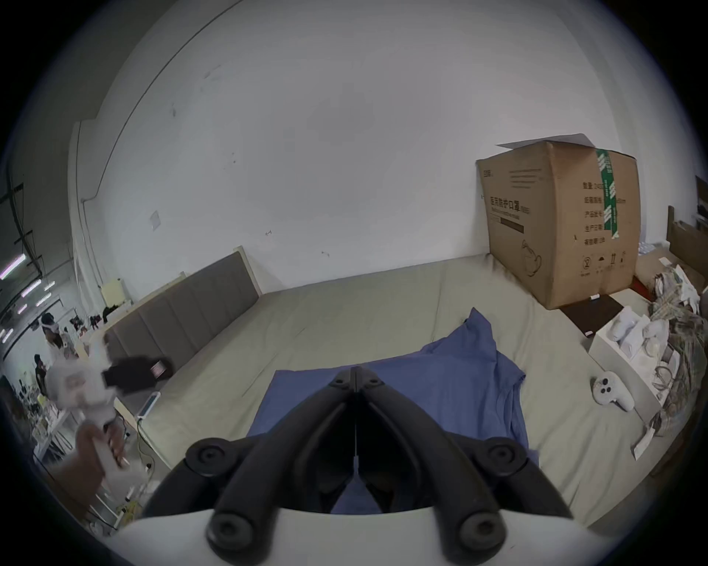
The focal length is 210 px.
How far is the surface at (404, 405) from me, looking through this camera? Answer in cm. Answer: I'd estimate 7.1 cm.
Say which is more distant from the camera: the surface at (202, 285) or the surface at (347, 100). Answer: The surface at (202, 285) is further.
Need depth of the surface at (238, 390) from the camera. Answer in cm. Answer: The camera is 54.1 cm from the surface at (238, 390).
